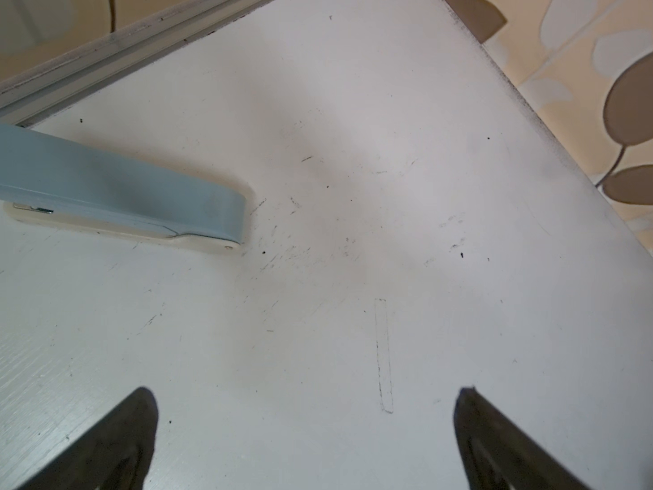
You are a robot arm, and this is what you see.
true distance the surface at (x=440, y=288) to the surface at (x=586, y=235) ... 27.7cm
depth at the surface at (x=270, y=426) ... 22.8cm
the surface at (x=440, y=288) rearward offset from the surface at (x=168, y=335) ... 10.7cm
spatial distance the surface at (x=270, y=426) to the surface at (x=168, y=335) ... 9.9cm
